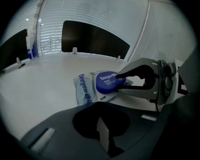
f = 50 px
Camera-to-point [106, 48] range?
42.6 centimetres.
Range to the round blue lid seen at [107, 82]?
11.7 centimetres.
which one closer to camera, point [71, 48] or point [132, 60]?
Point [71, 48].
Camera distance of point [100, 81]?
11.7 centimetres.
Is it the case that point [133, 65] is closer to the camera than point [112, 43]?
Yep.
